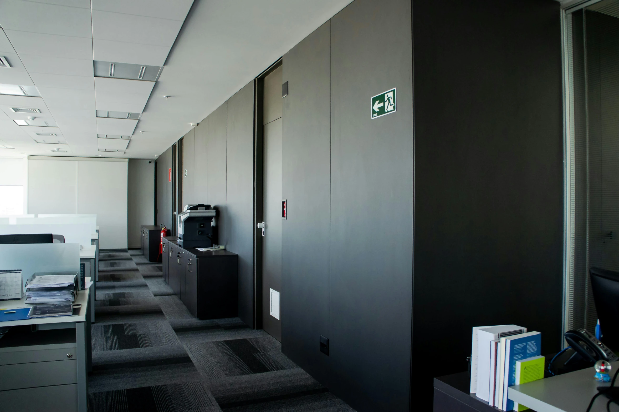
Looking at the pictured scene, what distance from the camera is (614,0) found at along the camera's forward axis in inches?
101

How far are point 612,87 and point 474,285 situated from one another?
1535mm

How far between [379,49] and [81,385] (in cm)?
250

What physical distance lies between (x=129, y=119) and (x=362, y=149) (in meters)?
5.02

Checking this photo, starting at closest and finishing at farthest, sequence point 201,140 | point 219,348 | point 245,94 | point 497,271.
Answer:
point 497,271, point 219,348, point 245,94, point 201,140

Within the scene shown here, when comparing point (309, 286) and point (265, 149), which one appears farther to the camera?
point (265, 149)

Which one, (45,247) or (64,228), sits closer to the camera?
(45,247)

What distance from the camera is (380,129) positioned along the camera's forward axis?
2.43m

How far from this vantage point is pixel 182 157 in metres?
8.47

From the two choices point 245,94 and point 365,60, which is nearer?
point 365,60

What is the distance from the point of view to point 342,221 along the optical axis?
281 centimetres

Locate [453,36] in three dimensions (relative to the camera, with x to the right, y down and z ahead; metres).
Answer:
(0.79, -0.93, 2.33)

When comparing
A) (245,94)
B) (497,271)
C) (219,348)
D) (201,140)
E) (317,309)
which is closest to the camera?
(497,271)

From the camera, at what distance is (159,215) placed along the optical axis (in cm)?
1162

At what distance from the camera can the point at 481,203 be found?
2.40 m

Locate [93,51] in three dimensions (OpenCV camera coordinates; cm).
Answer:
(-181, -129, 356)

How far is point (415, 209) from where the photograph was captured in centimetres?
218

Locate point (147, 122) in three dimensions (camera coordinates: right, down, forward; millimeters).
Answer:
(-2620, -1348, 6863)

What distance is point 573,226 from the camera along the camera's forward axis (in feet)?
8.93

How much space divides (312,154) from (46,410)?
89.2 inches

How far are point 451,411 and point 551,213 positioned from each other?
1689 mm

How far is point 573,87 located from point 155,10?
2.79m

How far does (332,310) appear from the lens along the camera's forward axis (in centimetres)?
292
